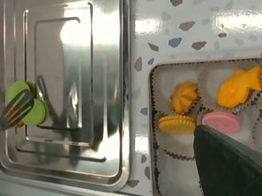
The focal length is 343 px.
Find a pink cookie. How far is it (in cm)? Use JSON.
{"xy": [221, 122], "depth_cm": 40.2}
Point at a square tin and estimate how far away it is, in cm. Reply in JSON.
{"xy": [176, 171], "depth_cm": 45.4}
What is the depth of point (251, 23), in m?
0.42
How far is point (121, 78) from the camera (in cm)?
49.4
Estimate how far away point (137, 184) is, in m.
0.49
